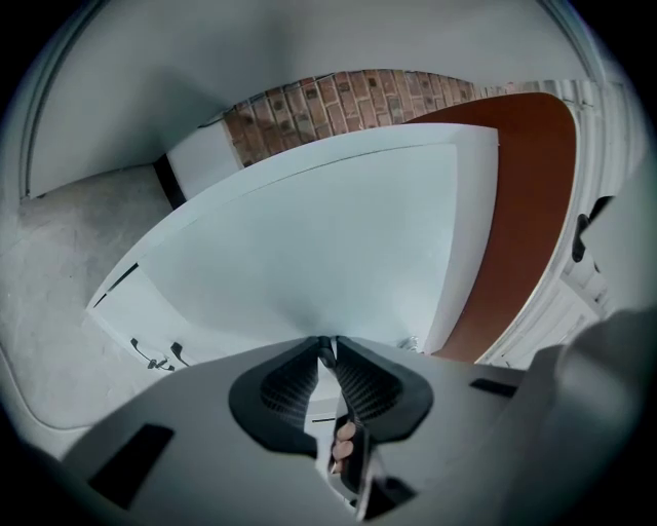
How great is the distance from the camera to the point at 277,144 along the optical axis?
461mm

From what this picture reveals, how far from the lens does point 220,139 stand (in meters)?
0.39

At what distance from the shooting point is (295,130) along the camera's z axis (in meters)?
0.44

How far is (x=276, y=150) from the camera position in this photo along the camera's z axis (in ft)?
1.55

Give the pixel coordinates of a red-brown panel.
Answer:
[524, 204]

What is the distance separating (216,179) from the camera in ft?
1.50

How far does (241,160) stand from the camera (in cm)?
47.2

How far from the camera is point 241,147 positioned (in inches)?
17.53

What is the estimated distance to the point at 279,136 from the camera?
446 millimetres

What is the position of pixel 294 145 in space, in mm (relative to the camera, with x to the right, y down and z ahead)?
(-120, -419, 470)

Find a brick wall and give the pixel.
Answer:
(338, 104)
